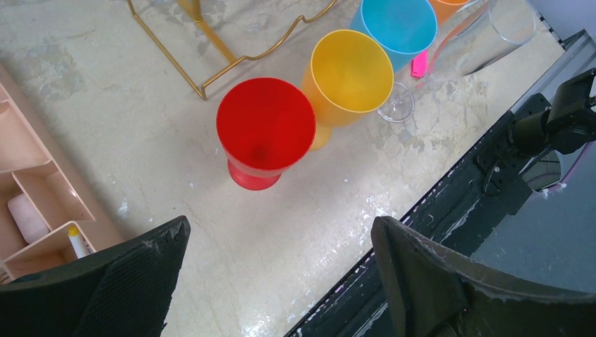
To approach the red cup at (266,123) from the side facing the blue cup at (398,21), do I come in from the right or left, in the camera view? Right.
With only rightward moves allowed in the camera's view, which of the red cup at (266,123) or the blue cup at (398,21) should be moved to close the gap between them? The red cup.
